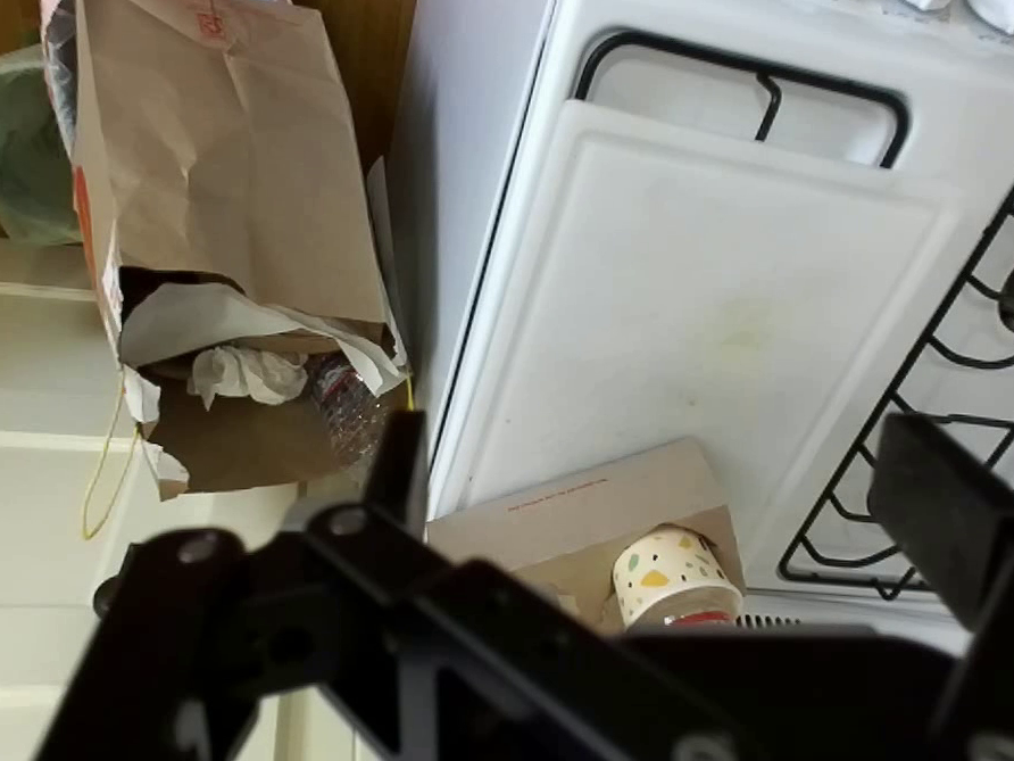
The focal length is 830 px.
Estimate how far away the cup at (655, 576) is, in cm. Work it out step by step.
Physical size ≈ 7.7 cm
Endpoints: (612, 579), (724, 572)
Size in pixels = √((724 − 612)² + (579 − 572)²) = 112 px
Distance from the camera = focal length × physical size ÷ size in pixels = 830 × 7.7 ÷ 112 = 57.1 cm
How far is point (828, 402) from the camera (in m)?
0.64
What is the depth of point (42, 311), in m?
1.28
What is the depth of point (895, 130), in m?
0.52
